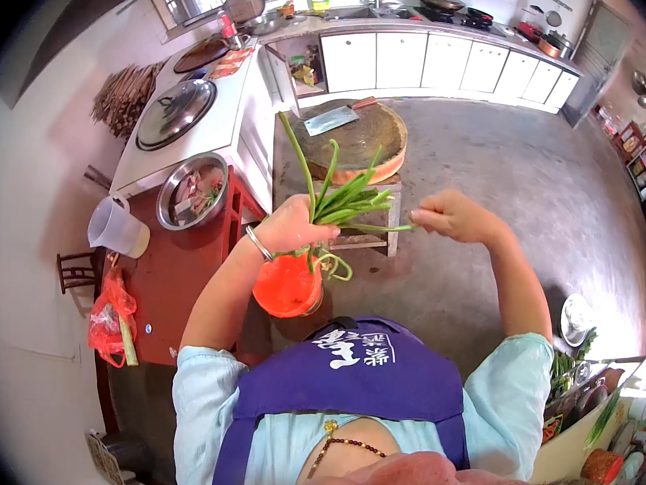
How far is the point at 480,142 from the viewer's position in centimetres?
169.6

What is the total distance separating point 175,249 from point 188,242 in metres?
0.069

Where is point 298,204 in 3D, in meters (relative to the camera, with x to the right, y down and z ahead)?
(-0.032, -0.050, 0.336)

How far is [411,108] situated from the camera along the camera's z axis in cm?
187.1

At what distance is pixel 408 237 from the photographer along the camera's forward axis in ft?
4.576

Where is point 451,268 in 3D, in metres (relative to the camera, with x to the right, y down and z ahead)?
(0.801, 0.156, 1.436)

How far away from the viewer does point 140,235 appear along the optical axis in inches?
35.37

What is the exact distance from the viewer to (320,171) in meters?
0.841

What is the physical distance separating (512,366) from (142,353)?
124.3 centimetres

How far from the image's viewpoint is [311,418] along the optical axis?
8.05 inches

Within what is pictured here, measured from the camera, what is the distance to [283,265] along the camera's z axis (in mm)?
1181

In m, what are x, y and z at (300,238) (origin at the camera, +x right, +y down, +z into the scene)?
(-0.030, -0.005, 0.333)

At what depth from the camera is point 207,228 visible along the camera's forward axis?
2.994ft

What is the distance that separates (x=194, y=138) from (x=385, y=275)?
1187mm

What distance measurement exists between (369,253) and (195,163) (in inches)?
41.11

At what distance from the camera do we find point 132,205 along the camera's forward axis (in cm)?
106.1

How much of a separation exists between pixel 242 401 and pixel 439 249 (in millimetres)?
1470
